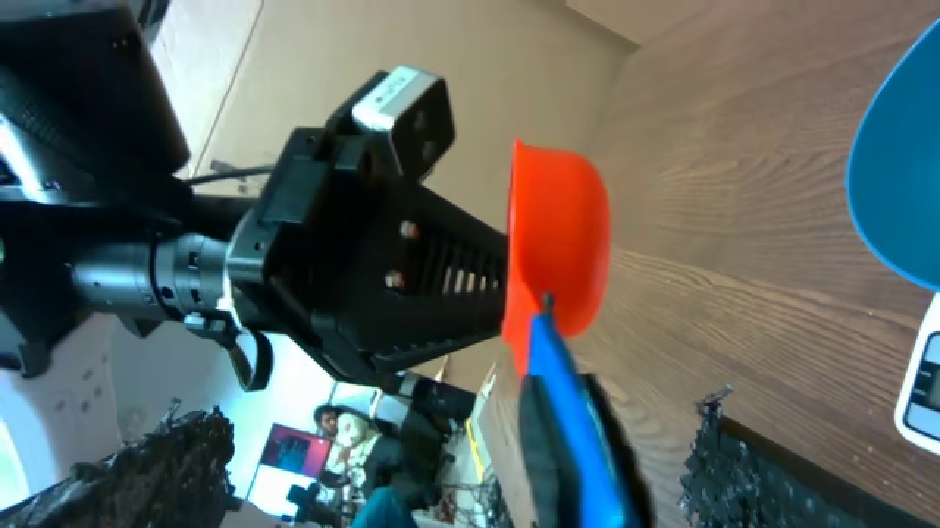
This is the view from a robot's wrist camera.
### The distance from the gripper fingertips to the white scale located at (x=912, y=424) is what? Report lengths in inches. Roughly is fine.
12 inches

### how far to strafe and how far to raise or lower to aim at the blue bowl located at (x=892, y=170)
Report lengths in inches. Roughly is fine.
9 inches right, then 0 inches up

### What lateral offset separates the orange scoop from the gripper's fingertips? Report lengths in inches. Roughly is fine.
1 inch right

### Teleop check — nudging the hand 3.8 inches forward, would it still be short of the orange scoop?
no

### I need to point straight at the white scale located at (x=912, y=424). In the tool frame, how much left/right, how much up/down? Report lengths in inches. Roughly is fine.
10 inches right, then 5 inches down

